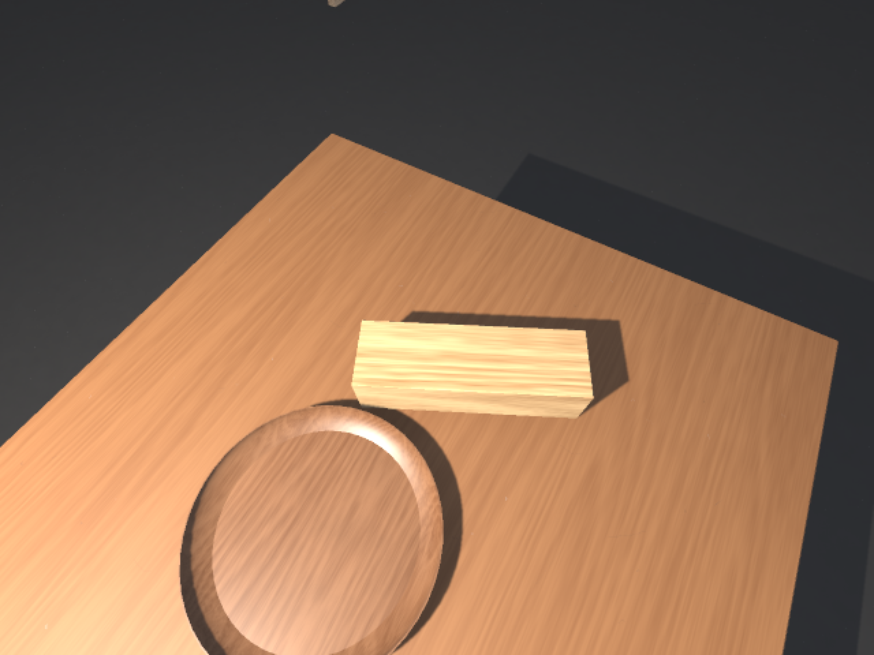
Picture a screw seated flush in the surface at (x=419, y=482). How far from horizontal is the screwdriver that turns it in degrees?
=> 57
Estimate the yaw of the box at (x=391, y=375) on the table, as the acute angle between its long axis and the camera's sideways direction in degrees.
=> 3
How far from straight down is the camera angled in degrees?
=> 29
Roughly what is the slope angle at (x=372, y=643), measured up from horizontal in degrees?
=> 30
